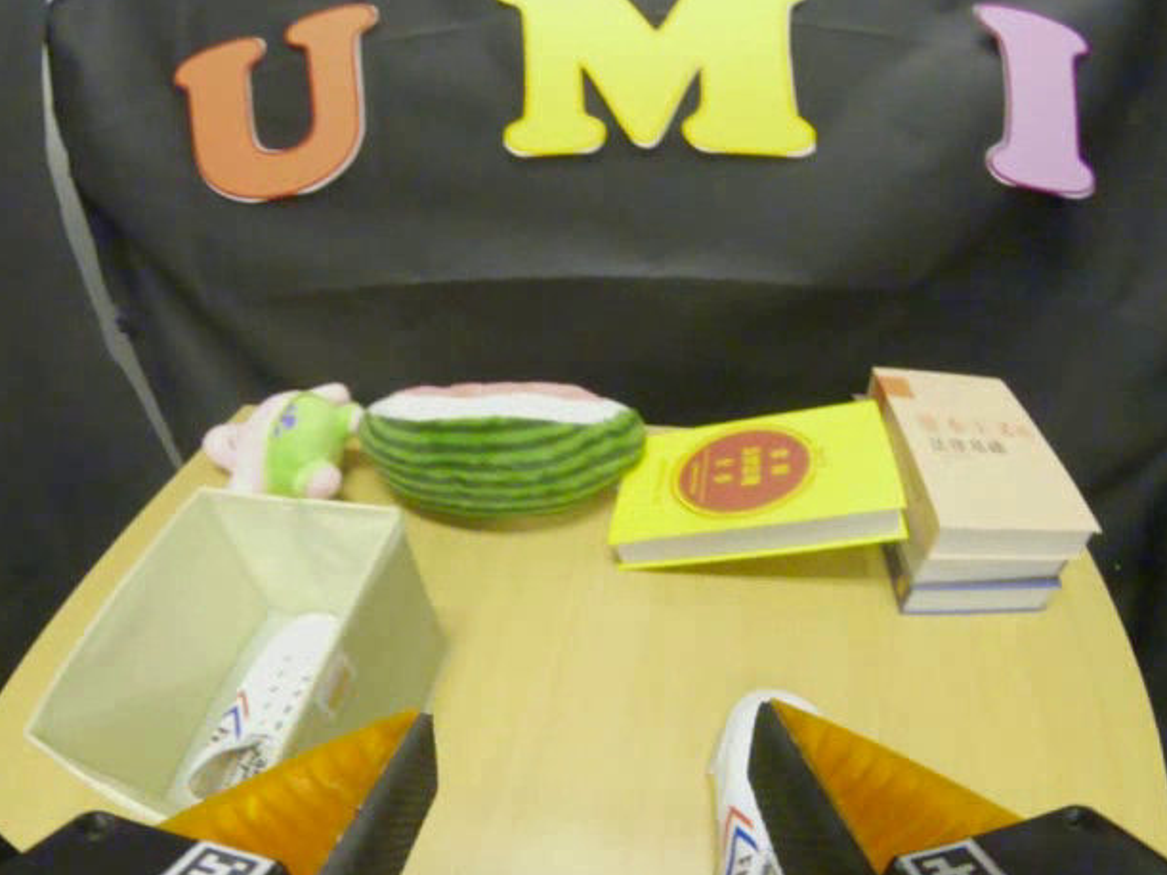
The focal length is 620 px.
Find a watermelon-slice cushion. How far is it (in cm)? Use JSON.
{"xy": [501, 448], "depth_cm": 54.9}
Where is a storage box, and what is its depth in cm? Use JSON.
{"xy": [153, 619], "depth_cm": 37.4}
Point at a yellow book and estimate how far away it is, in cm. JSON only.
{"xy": [763, 484], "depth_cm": 54.4}
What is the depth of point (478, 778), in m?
0.391
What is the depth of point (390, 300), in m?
0.759
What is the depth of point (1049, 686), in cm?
39.4
